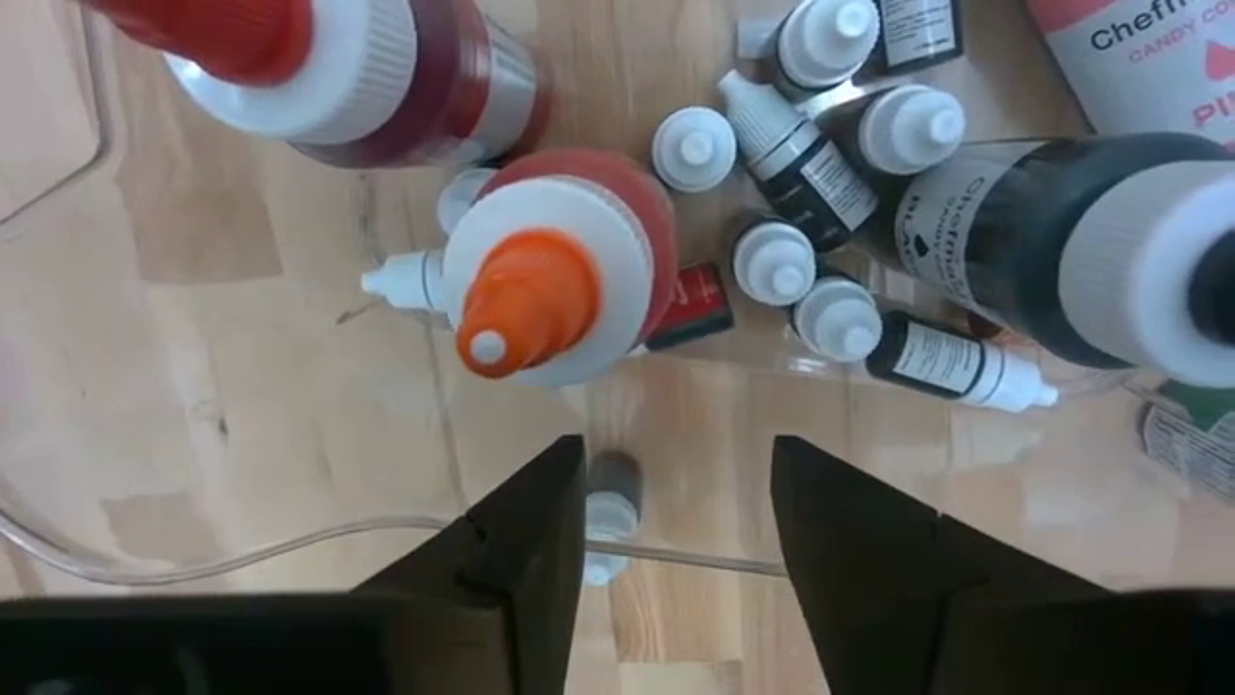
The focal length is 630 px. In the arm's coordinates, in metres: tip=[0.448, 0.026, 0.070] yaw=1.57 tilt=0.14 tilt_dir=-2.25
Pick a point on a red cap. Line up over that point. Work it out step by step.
Red cap: pixel (246, 37)
Spot straight below the gripper: (685, 343)
Offset right in the image ≈ -0.048 m
Offset up in the image ≈ 0.062 m
Image right, in the arm's axes = (cos(yaw), sin(yaw)) = (cos(1.57), sin(1.57)) = (0.001, 1.000)
Image up, in the arm's axes = (-sin(yaw), cos(yaw)) = (-1.000, 0.001)
Move = offset right · image right + offset up · image up = -0.048 · (0.001, 1.000) + 0.062 · (-1.000, 0.001) = (-0.062, -0.048) m
Goal = tip + move = (0.448, 0.026) + (-0.062, -0.048) = (0.386, -0.022) m
Distance to move = √((-0.062)² + (-0.048)²) = 0.078 m
Lined up before the move (within 0.02 m)? 0.078 ≥ 0.02, so no
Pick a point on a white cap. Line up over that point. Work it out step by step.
White cap: pixel (911, 132)
Spot straight below the gripper: (685, 343)
Offset right in the image ≈ 0.044 m
Offset up in the image ≈ 0.056 m
Image right, in the arm's axes = (cos(yaw), sin(yaw)) = (cos(1.57), sin(1.57)) = (0.001, 1.000)
Image up, in the arm's axes = (-sin(yaw), cos(yaw)) = (-1.000, 0.001)
Move = offset right · image right + offset up · image up = 0.044 · (0.001, 1.000) + 0.056 · (-1.000, 0.001) = (-0.056, 0.044) m
Goal = tip + move = (0.448, 0.026) + (-0.056, 0.044) = (0.392, 0.070) m
Distance to move = √((-0.056)² + 0.044²) = 0.071 m
Lined up before the move (within 0.02 m)? 0.071 ≥ 0.02, so no
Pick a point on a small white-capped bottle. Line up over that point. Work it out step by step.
Small white-capped bottle: pixel (830, 58)
Spot straight below the gripper: (685, 343)
Offset right in the image ≈ 0.028 m
Offset up in the image ≈ 0.071 m
Image right, in the arm's axes = (cos(yaw), sin(yaw)) = (cos(1.57), sin(1.57)) = (0.001, 1.000)
Image up, in the arm's axes = (-sin(yaw), cos(yaw)) = (-1.000, 0.001)
Move = offset right · image right + offset up · image up = 0.028 · (0.001, 1.000) + 0.071 · (-1.000, 0.001) = (-0.071, 0.028) m
Goal = tip + move = (0.448, 0.026) + (-0.071, 0.028) = (0.377, 0.054) m
Distance to move = √((-0.071)² + 0.028²) = 0.076 m
Lined up before the move (within 0.02 m)? 0.076 ≥ 0.02, so no
